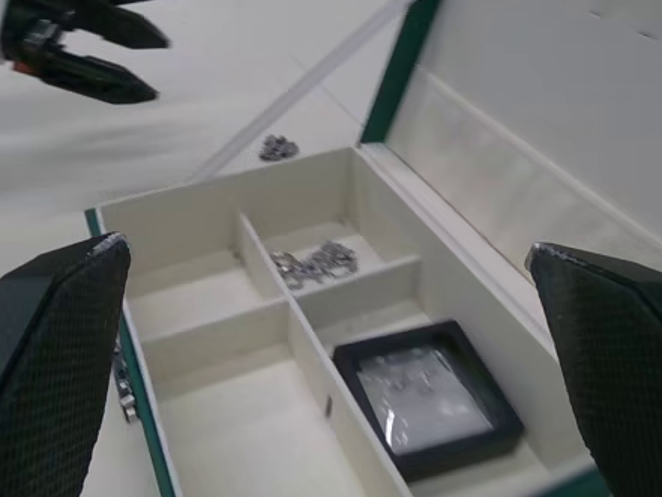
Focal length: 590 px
Depth check: which is nearer the camera, the surface at [661, 92] or the surface at [90, 272]?
A: the surface at [661, 92] B: the surface at [90, 272]
B
Checking: how far is the surface at [284, 243] from my camera right now?
A: 211 mm B: 371 mm C: 651 mm D: 1143 mm
B
Camera-to-surface at [656, 418] range?
A: 149 mm B: 75 mm
B
Of the surface at [183, 280] and the surface at [511, 442], which one is farther from the camera?
A: the surface at [511, 442] B: the surface at [183, 280]
B
Say the depth of the surface at [577, 254].
A: 22 mm B: 97 mm C: 59 mm D: 36 mm
B
Length of the straight line joining the surface at [577, 254] and the surface at [183, 280]?
A: 169 mm B: 278 mm
B
What distance is there between the surface at [90, 272] and the surface at [661, 92]?
A: 426 mm B: 228 mm
B
